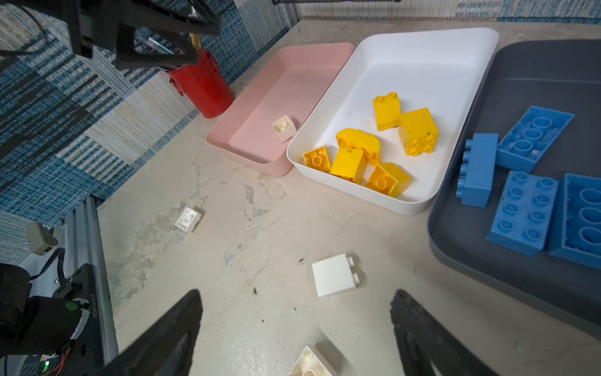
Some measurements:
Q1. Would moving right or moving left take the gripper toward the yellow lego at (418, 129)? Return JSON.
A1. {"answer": "right"}

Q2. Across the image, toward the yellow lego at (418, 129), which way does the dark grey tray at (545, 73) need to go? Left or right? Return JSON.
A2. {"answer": "left"}

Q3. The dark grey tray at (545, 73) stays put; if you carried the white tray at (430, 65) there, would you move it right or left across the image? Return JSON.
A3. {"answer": "right"}

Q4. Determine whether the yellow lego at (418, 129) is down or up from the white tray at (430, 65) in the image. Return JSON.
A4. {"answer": "down"}

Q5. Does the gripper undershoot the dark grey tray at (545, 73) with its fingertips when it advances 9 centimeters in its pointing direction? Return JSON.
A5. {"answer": true}

